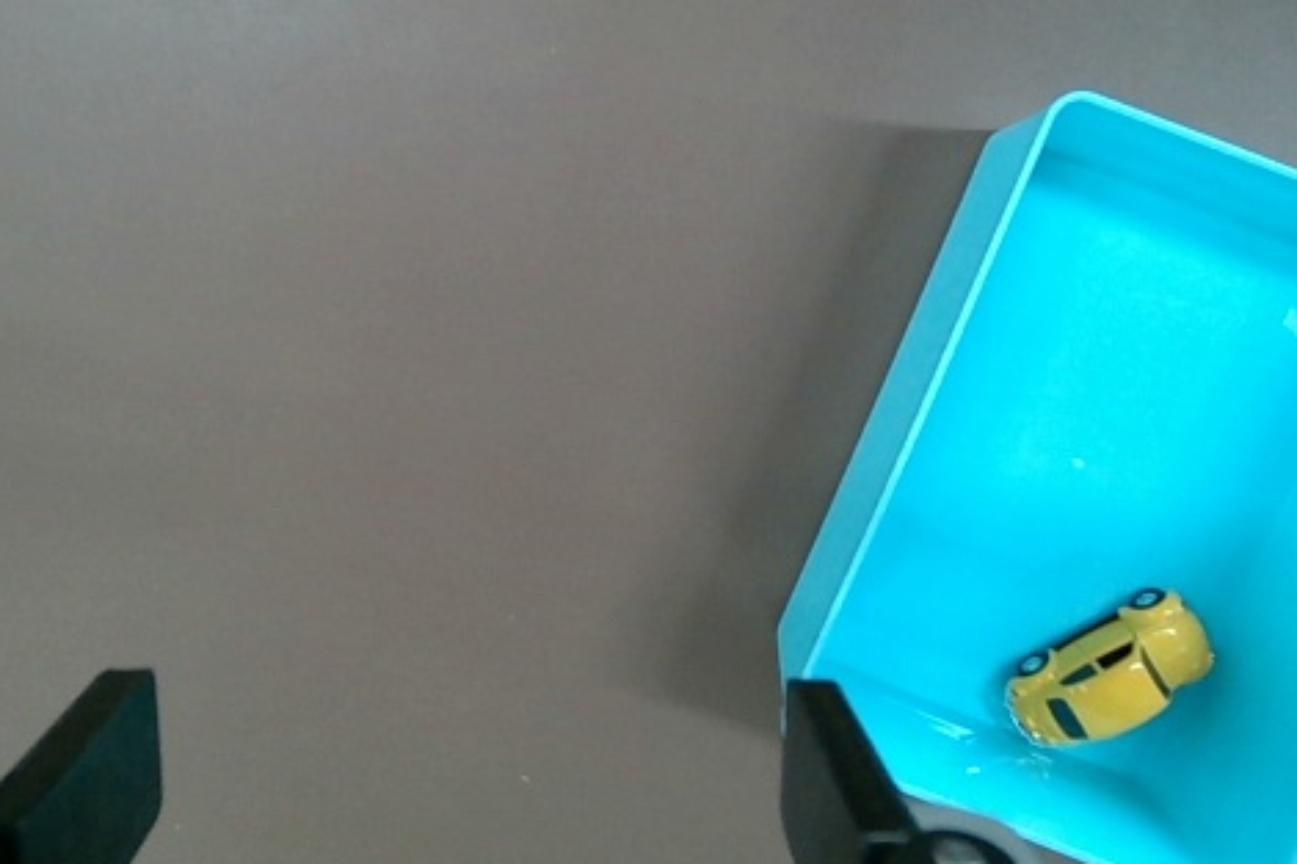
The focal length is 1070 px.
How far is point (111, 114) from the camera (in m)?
0.580
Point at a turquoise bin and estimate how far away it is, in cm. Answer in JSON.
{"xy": [1160, 371], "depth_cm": 55.0}
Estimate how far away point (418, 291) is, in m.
0.578
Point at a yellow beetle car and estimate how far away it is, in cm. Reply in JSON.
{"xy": [1105, 680], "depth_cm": 53.2}
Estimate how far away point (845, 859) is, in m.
0.116
